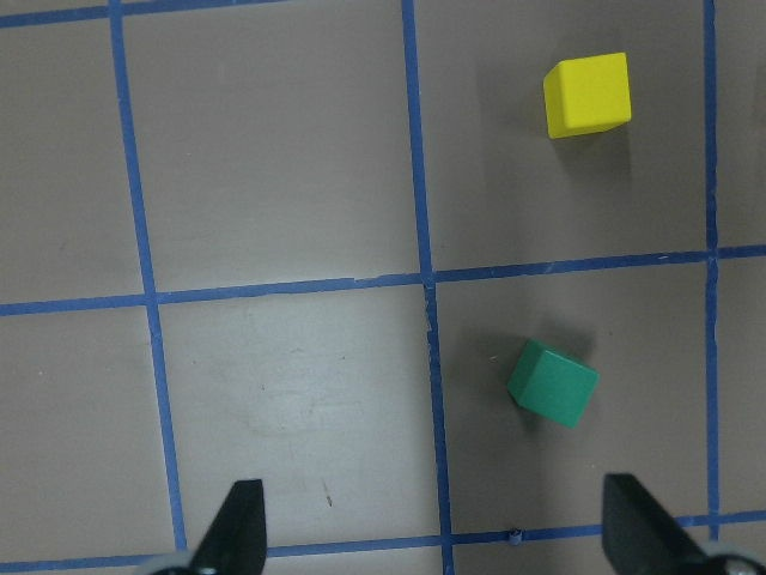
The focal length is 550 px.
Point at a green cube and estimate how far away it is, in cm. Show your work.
Position in the image: (553, 383)
Endpoints: (514, 367), (589, 402)
Size in pixels = sqrt((589 - 514)^2 + (402 - 367)^2) = 83 px
Physical size ≈ 6.5 cm
Distance from the camera = focal length * physical size / size in pixels = 550 * 6.5 / 83 = 43.1 cm
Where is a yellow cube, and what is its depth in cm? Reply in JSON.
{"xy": [587, 95], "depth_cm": 41.3}
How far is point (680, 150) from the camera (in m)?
0.46
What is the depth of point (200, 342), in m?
0.49
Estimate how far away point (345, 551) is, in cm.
50.6
